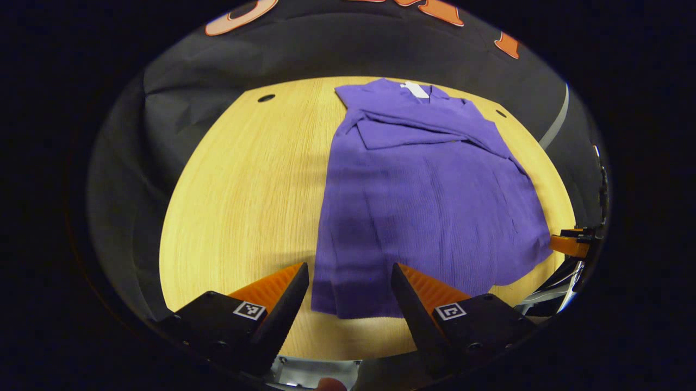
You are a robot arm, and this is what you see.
1. depth of the plain purple garment at (429, 206)
Measure in centimeters.
23 centimeters
2. please estimate depth for point (250, 170)
Measure in centimeters.
26 centimeters
3. Which one is more distant from the lens: the white neck label at (415, 89) or the light wood-grain table at (244, 190)?
The white neck label
4. please estimate depth for point (240, 177)
Measure in centimeters.
25 centimeters
5. Is point (253, 182) farther from the camera than point (341, 115), or is it the other way around?
Point (341, 115)
6. Point (338, 182) is it farther from camera than point (403, 125)? Yes or no?
No
